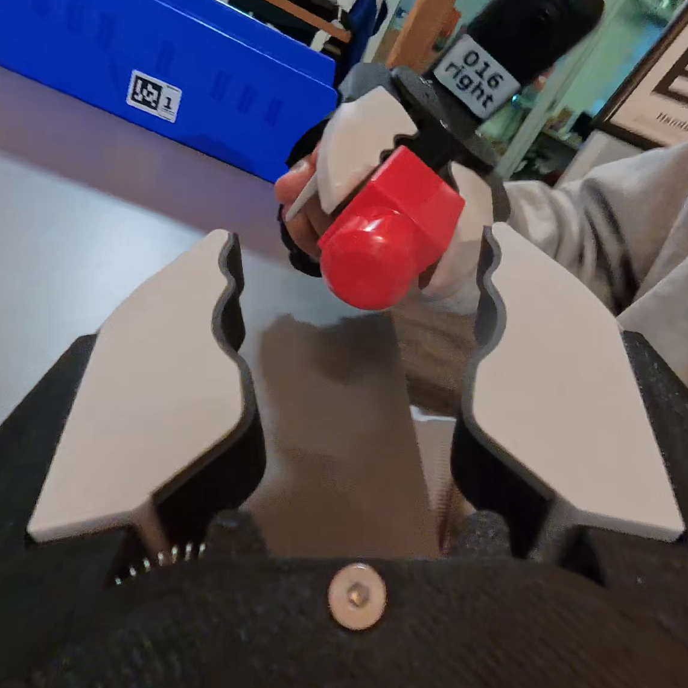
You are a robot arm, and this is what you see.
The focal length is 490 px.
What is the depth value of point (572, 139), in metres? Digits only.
4.215
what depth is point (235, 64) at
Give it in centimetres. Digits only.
36.3
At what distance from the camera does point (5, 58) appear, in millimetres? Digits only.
369
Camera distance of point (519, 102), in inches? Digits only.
170.2
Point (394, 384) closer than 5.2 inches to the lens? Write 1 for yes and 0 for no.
0
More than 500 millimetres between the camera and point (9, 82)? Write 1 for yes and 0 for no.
0
